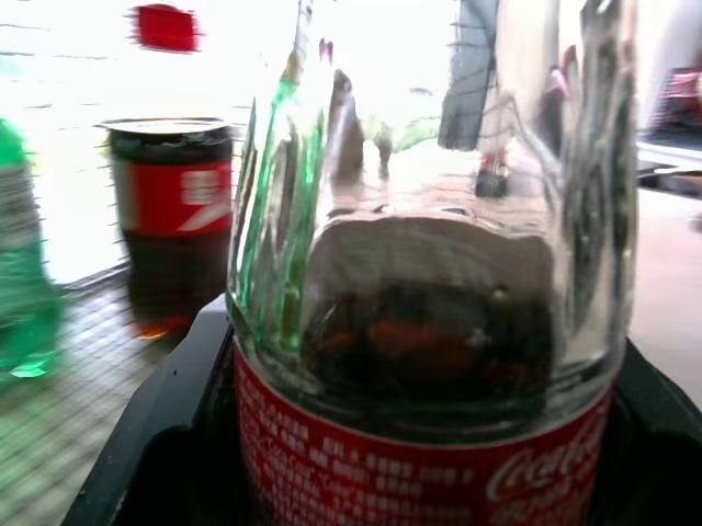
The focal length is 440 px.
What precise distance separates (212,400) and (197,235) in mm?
161

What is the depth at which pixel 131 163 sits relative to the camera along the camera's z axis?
0.194m

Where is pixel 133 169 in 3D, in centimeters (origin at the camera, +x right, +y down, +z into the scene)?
(-9.9, -4.4, 19.5)

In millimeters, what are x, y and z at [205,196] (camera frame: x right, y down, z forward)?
(-68, -32, 201)

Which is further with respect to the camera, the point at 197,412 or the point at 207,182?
the point at 207,182

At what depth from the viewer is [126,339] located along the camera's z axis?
23.9cm

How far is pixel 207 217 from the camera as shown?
0.206 meters

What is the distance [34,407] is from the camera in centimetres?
19.4

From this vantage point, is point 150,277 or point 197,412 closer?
point 197,412

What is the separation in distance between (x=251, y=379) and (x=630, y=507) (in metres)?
0.055

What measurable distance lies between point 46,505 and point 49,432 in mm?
39

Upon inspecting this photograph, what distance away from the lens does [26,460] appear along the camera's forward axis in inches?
6.65

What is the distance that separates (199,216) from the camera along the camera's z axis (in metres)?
0.203

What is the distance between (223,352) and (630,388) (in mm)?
62

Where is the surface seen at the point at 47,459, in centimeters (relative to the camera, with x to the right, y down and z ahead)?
(-12.1, 7.7, 17.0)

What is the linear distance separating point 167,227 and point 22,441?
107mm

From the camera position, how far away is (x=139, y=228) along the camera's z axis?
20.9 centimetres

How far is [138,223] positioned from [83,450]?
102mm

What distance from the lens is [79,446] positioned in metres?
0.176

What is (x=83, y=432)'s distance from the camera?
183 mm

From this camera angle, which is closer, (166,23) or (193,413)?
(193,413)
